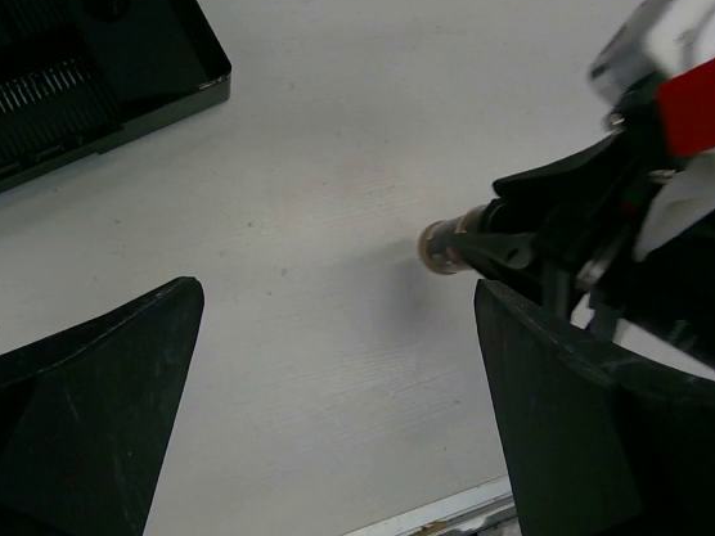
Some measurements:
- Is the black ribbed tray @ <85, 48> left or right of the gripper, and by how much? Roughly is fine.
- Left: 18 centimeters
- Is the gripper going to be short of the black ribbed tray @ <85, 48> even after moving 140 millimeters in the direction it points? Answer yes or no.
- Yes
